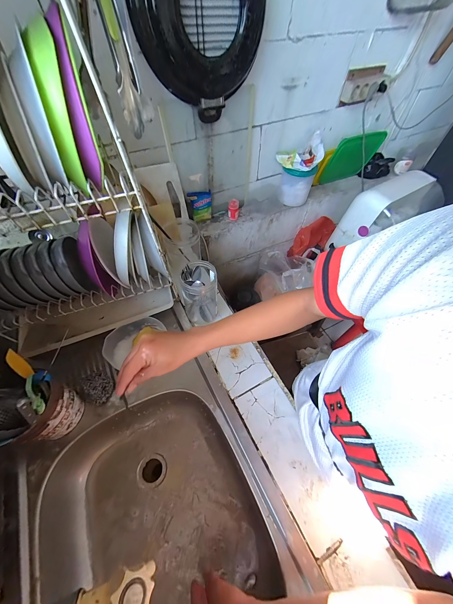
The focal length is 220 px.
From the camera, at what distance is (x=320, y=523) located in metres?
0.391

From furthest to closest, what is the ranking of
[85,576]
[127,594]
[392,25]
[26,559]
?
[392,25] → [85,576] → [26,559] → [127,594]

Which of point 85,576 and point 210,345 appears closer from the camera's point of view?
point 210,345

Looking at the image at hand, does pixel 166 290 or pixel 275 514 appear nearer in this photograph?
pixel 275 514

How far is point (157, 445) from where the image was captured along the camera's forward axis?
55.3 cm

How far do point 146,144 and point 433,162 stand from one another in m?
1.265

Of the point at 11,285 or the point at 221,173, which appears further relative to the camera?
the point at 221,173

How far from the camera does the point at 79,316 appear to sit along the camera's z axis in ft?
2.007

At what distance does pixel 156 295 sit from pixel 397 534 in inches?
24.85

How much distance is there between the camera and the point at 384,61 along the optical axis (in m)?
0.822

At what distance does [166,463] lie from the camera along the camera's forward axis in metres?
0.533

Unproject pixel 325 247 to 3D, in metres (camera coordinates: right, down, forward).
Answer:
(0.486, -0.263, 1.050)

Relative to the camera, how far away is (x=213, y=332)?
0.364 metres

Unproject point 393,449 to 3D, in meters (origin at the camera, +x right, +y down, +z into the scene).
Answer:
(0.153, 0.136, 0.190)

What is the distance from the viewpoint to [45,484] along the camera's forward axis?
42.5cm

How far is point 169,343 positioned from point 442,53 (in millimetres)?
1521

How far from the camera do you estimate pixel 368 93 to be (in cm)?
84.7

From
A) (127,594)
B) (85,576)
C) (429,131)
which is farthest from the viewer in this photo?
(429,131)

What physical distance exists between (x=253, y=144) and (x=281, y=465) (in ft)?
3.393

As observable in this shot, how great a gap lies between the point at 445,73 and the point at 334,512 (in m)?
1.714

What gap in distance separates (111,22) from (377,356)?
55.1cm

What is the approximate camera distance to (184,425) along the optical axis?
57.4cm

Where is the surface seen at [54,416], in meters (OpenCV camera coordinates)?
(-0.328, 0.220, 0.415)
